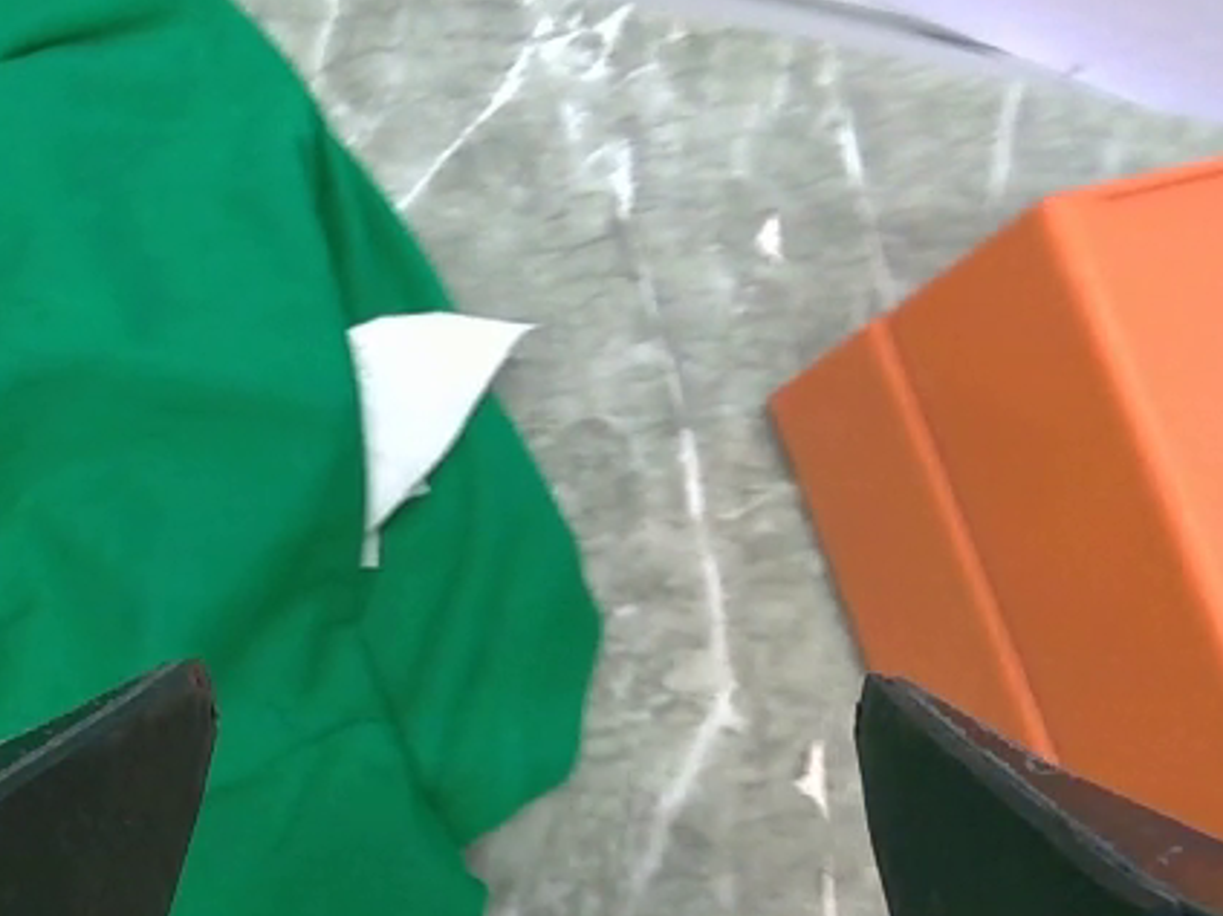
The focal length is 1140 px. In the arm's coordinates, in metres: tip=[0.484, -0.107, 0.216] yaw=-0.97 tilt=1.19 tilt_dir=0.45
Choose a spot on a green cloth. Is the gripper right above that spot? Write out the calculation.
Green cloth: at (24, 249)
Where the gripper would land: (349, 787)
Offset right in the image ≈ -0.091 m
Offset up in the image ≈ 0.122 m
Image right, in the arm's axes = (cos(yaw), sin(yaw)) = (cos(-0.97), sin(-0.97)) = (0.565, -0.825)
Image up, in the arm's axes = (-sin(yaw), cos(yaw)) = (0.825, 0.565)
Move = offset right × image right + offset up × image up = -0.091 × (0.565, -0.825) + 0.122 × (0.825, 0.565) = (0.049, 0.144) m
Goal = tip + move = (0.484, -0.107) + (0.049, 0.144) = (0.533, 0.037) m
Distance to move = √(0.049² + 0.144²) = 0.152 m
Lined up (within 0.02 m)? 0.152 ≥ 0.02, so no
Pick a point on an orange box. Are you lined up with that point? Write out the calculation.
Orange box: at (1155, 481)
Where the gripper would land: (349, 787)
Offset right in the image ≈ 0.164 m
Offset up in the image ≈ 0.068 m
Image right, in the arm's axes = (cos(yaw), sin(yaw)) = (cos(-0.97), sin(-0.97)) = (0.565, -0.825)
Image up, in the arm's axes = (-sin(yaw), cos(yaw)) = (0.825, 0.565)
Move = offset right × image right + offset up × image up = 0.164 × (0.565, -0.825) + 0.068 × (0.825, 0.565) = (0.149, -0.097) m
Goal = tip + move = (0.484, -0.107) + (0.149, -0.097) = (0.633, -0.204) m
Distance to move = √(0.149² + (-0.097)²) = 0.178 m
Lined up (within 0.02 m)? 0.178 ≥ 0.02, so no
